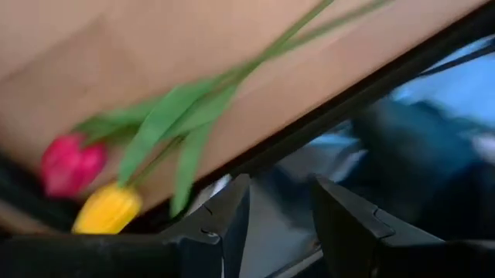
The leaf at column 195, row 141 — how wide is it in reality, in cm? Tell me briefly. Close to 1.8 cm.
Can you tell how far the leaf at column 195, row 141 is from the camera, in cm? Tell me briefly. I'd estimate 23.5 cm.
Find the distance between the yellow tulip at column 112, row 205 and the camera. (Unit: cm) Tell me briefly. That's 22.4 cm.
